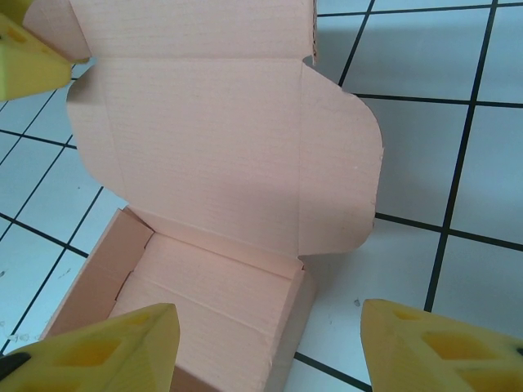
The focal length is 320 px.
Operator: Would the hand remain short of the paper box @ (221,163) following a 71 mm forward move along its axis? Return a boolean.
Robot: true
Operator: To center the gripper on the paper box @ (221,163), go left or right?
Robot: left
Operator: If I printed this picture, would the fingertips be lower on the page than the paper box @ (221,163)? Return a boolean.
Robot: true
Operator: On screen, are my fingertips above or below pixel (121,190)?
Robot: below
